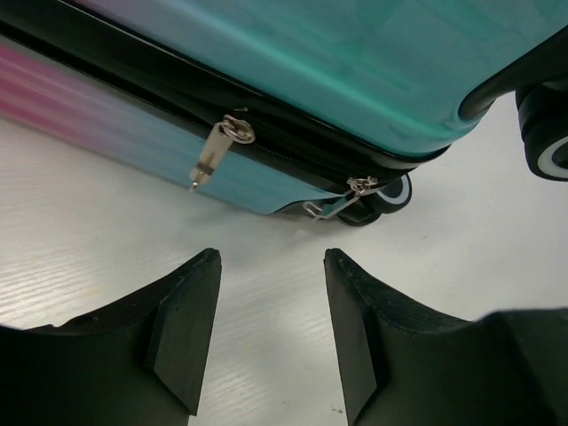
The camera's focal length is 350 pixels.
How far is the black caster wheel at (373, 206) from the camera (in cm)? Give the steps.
True size ≈ 6.3 cm
Edges: (343, 222), (411, 187)
Size in the image = √((411 − 343)² + (222 − 187)²) = 76 px
Distance from the camera = focal length × true size / size in the image = 350 × 6.3 / 76 = 29.0 cm
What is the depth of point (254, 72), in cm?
12.6
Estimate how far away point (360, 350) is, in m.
0.088
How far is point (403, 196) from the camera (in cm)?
28.0
